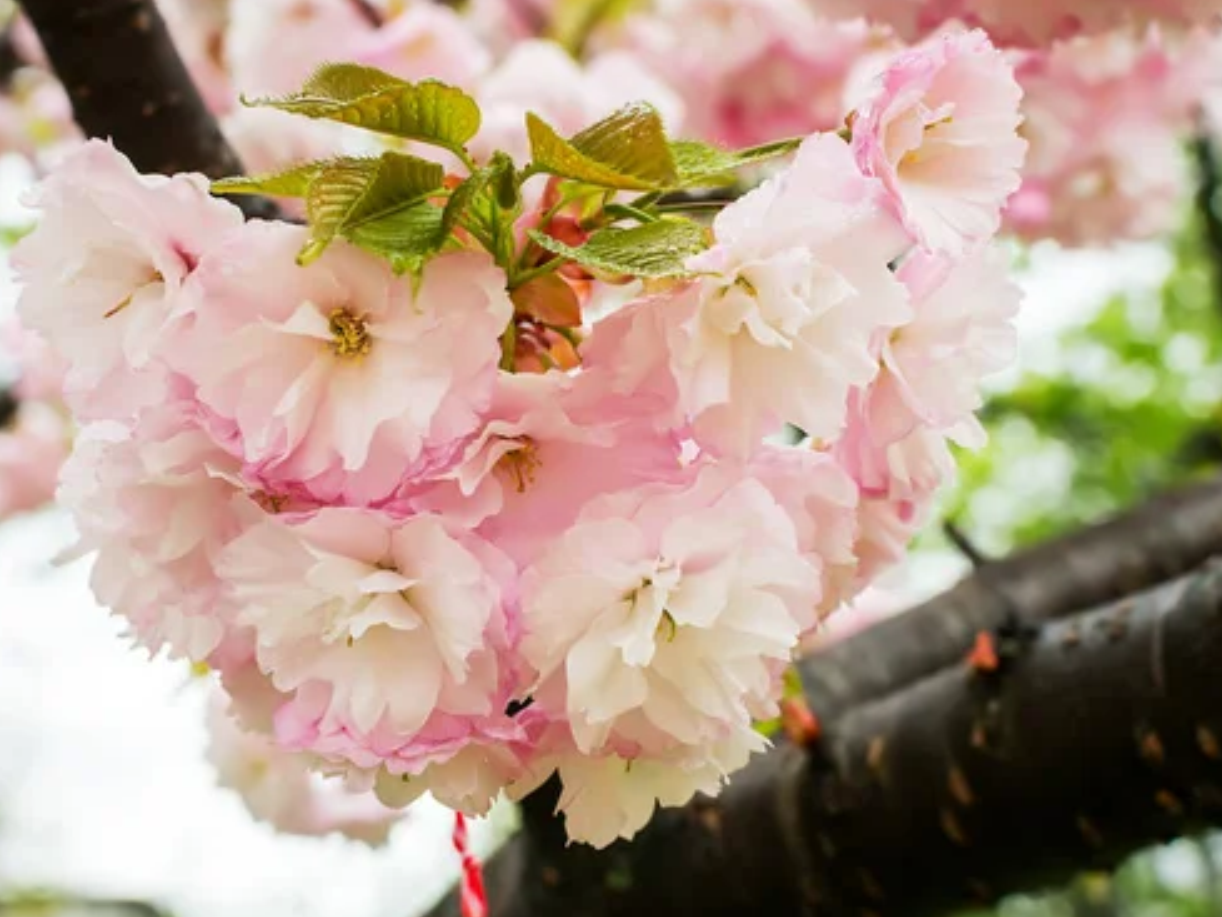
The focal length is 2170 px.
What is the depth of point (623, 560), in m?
0.308
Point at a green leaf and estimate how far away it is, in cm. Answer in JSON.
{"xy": [386, 106], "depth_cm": 31.0}
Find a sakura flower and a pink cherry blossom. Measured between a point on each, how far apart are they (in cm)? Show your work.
Sakura flower: pixel (341, 361), depth ≈ 30.8 cm
Pink cherry blossom: pixel (668, 618), depth ≈ 31.2 cm
Difference across the image ≈ 6.0 cm
Depth difference = 31.2 − 30.8 = 0.4 cm
Straight-line distance = √(difference across the image² + depth difference²) = √(6.0² + 0.4²) = 6.0 cm
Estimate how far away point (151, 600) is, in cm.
33.2
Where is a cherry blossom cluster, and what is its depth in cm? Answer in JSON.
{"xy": [526, 446], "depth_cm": 31.6}
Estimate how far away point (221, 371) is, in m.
0.305
